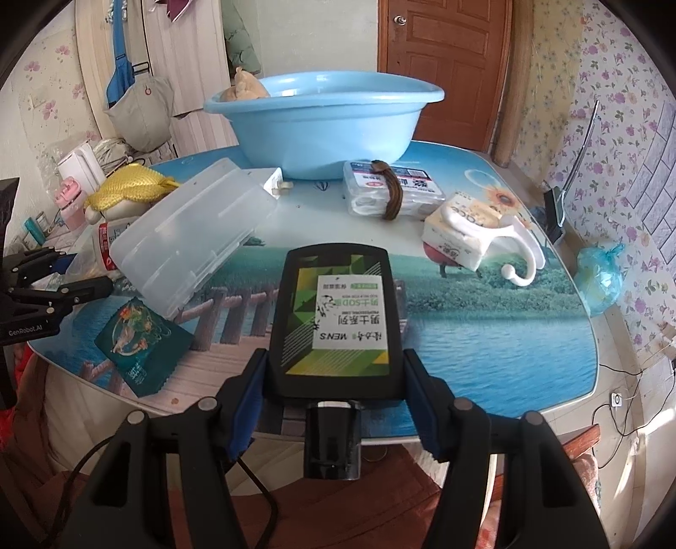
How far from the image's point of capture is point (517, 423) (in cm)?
6.1

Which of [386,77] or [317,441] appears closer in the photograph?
[317,441]

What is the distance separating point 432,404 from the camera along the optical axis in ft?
0.243

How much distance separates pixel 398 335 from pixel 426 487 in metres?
0.094

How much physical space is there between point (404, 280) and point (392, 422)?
0.288ft

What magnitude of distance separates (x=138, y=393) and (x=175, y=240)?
9.4cm

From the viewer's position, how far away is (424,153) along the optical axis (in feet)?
0.949

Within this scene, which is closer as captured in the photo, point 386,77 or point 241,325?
point 241,325

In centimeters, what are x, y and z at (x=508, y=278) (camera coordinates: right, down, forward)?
(12.0, -0.5, 15.0)

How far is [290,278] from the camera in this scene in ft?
0.439

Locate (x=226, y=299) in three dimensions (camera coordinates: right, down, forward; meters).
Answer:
(-0.069, 0.009, 0.155)

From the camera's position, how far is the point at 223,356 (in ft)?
0.427

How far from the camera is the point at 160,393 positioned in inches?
4.49

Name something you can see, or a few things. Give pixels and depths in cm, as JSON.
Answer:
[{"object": "tan plush toy", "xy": [247, 87], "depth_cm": 18.2}]

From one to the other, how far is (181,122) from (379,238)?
3.544ft

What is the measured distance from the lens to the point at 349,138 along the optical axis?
18.5 cm

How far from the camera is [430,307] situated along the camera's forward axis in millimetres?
148

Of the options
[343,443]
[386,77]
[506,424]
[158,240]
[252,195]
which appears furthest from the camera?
[386,77]
